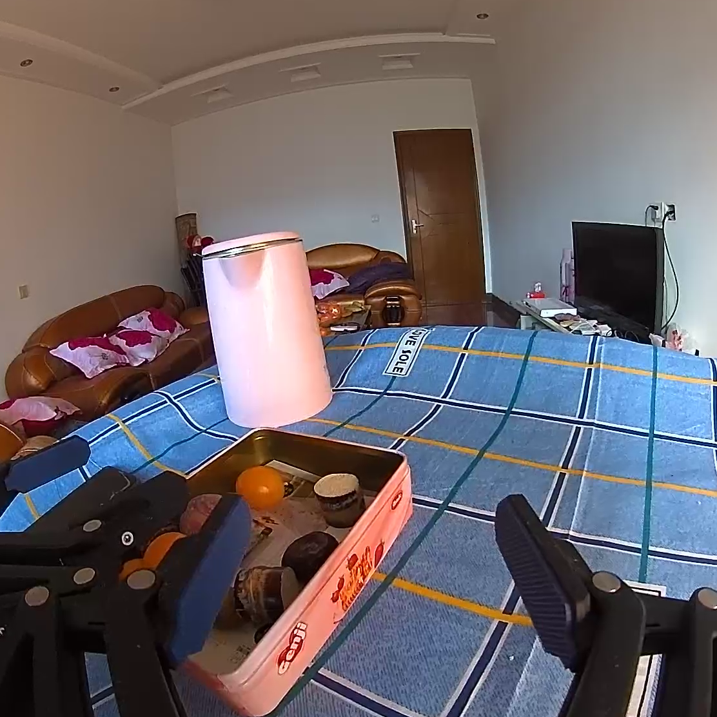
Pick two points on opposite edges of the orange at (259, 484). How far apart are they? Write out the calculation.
Real size ≈ 3.8 cm
Edge pixels: (246, 469), (277, 504)
Size in the image = √((277 - 246)² + (504 - 469)²) = 47 px
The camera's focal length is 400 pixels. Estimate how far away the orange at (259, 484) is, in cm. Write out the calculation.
Depth = focal length · real size / size in the image = 400 · 3.8 / 47 = 32.3 cm
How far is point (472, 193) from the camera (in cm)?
399.1
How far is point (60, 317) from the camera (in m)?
2.075
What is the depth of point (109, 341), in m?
2.189
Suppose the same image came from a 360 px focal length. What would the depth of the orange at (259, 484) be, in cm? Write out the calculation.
Depth = focal length · real size / size in the image = 360 · 3.8 / 47 = 29.1 cm
